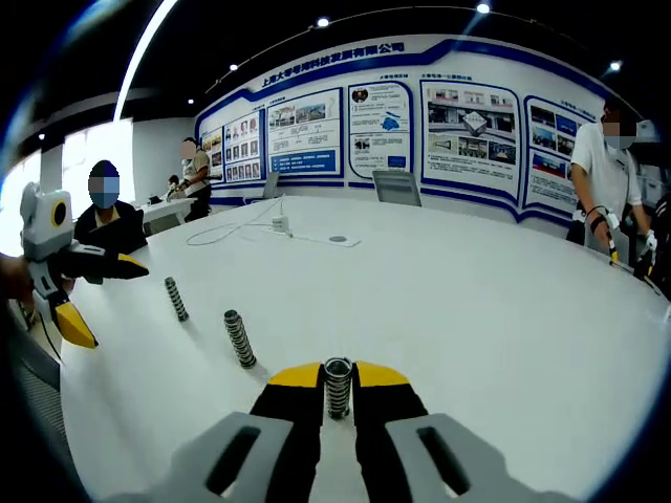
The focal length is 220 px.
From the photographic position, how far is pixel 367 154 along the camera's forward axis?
207.3 centimetres

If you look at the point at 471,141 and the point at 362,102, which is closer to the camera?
the point at 471,141

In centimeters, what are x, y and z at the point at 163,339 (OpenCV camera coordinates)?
(-20.6, 9.3, 18.4)

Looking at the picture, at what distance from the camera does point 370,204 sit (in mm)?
946

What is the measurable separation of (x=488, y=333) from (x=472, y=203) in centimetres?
196.6

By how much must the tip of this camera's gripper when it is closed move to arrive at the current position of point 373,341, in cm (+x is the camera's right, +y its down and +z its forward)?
(3.0, 2.0, 8.2)

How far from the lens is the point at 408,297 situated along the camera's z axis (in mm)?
279

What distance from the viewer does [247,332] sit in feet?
0.706

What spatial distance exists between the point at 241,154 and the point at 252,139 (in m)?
0.341

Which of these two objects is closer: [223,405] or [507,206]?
[223,405]

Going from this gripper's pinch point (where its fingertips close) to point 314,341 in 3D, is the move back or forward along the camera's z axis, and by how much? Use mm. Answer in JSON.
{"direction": "forward", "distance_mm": 83}

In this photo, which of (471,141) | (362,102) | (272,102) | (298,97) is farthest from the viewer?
(272,102)

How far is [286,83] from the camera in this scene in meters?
2.127

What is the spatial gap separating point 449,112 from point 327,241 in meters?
1.937

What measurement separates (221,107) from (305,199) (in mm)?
3516

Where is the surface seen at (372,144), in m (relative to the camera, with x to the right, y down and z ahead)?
(0.334, -1.165, 1.998)

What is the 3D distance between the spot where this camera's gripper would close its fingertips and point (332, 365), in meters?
0.017

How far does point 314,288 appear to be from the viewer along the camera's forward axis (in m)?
0.304

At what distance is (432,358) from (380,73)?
2.464 metres

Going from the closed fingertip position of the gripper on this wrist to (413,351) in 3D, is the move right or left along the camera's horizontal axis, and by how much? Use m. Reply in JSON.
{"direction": "right", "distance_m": 0.067}

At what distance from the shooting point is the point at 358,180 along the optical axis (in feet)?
7.368

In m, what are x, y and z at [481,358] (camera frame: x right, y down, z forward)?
(0.139, 0.098, 0.167)

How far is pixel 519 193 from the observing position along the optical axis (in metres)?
1.443

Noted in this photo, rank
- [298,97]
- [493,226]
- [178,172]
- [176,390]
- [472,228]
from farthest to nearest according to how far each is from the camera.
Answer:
1. [178,172]
2. [298,97]
3. [493,226]
4. [472,228]
5. [176,390]

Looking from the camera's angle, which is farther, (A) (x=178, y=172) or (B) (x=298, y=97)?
(A) (x=178, y=172)

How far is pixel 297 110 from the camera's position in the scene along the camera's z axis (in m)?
2.228

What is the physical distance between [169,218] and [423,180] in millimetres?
2633
